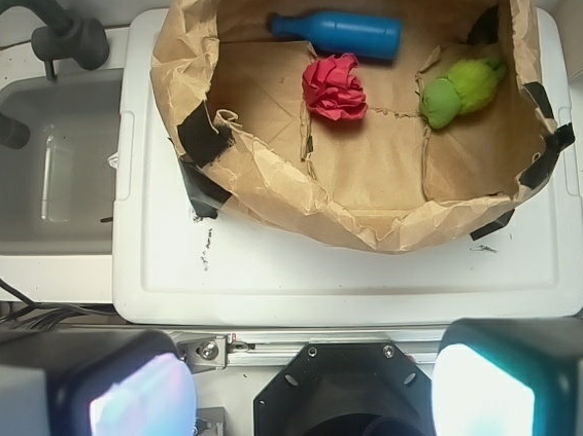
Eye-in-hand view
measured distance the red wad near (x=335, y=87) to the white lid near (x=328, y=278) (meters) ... 0.15
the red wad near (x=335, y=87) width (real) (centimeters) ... 5
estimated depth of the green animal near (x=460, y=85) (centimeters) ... 27
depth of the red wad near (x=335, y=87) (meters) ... 0.26
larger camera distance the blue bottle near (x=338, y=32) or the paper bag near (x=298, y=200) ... blue bottle
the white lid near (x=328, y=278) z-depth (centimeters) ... 28
